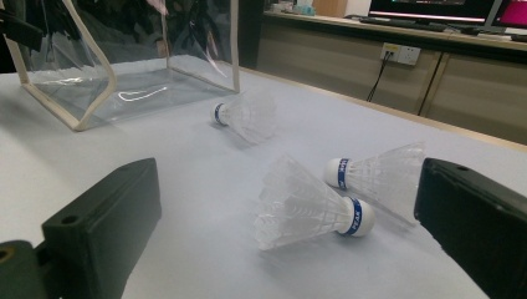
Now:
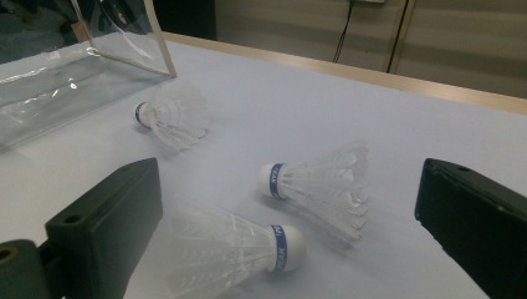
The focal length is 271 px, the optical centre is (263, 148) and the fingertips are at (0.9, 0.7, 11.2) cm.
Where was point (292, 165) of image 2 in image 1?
[356, 160]
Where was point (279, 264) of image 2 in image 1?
[354, 225]
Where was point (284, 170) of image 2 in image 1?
[350, 162]
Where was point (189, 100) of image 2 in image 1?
[262, 106]
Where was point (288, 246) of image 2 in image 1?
[363, 212]
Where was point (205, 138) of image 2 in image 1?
[271, 139]
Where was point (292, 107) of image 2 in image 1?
[343, 127]
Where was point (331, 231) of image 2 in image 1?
[389, 218]
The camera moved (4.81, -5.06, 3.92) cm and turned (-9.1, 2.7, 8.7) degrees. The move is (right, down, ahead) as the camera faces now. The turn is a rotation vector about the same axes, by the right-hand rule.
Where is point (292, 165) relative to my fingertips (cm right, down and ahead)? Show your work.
In image 1: (356, 160)
Lens distortion: small
Corrected for the turn = (356, 160) rotated by (9.1, -2.7, -8.7) degrees = (340, 104)
Shift in y = 104 - 165 = -61 px
Pixels from centre = 104 - 148 = -44 px
Depth = (focal length * move down - pixels from centre * move ahead) / shift = (271 * (-5.06) - (-44) * 3.92) / (-61) = (-1371.26 - (-172.48)) / (-61) = -1198.78 / (-61) = 19.7 cm
Right of the camera = (x - centre x) * depth / focal length = (292 - 263) * 19.7 / 271 = 2.1 cm
Down from the camera = (y - centre y) * depth / focal length = (165 - 148) * 19.7 / 271 = 1.2 cm
Offset = (right, down, depth) - fingertips = (2.1, 1.2, 19.7) - (0.9, 0.7, 11.2) = (1.2, 0.5, 8.5) cm
Between the fingers? no
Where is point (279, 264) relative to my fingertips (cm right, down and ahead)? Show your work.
In image 1: (354, 225)
Lens distortion: small
Corrected for the turn = (354, 225) rotated by (9.1, -2.7, -8.7) degrees = (345, 167)
Shift in y = 167 - 264 = -97 px
Pixels from centre = 167 - 148 = 19 px
Depth = (focal length * move down - pixels from centre * move ahead) / shift = (271 * (-5.06) - 19 * 3.92) / (-97) = (-1371.26 - 74.48) / (-97) = -1445.74 / (-97) = 14.9 cm
Right of the camera = (x - centre x) * depth / focal length = (279 - 263) * 14.9 / 271 = 0.9 cm
Down from the camera = (y - centre y) * depth / focal length = (264 - 148) * 14.9 / 271 = 6.4 cm
Offset = (right, down, depth) - fingertips = (0.9, 6.4, 14.9) - (0.9, 0.7, 11.2) = (0.0, 5.7, 3.7) cm
Between the fingers? no
